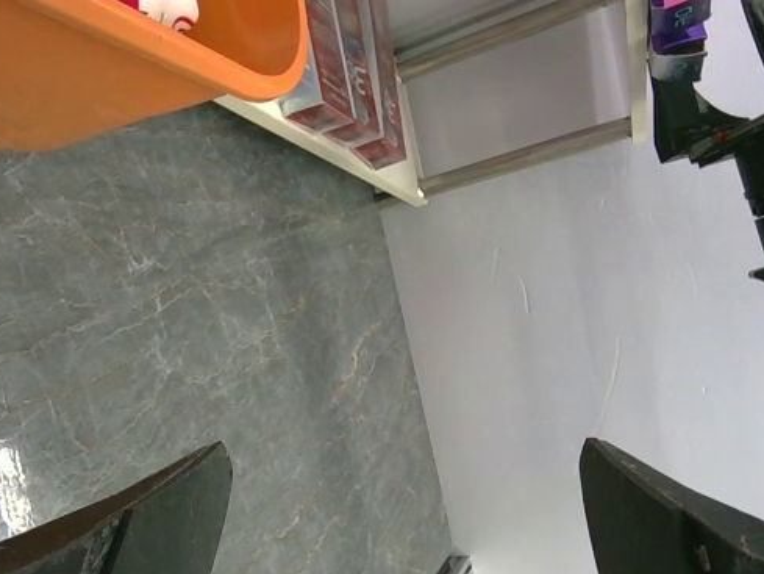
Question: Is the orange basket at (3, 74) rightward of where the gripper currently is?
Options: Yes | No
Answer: No

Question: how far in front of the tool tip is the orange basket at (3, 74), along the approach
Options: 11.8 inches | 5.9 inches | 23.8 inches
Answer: 5.9 inches

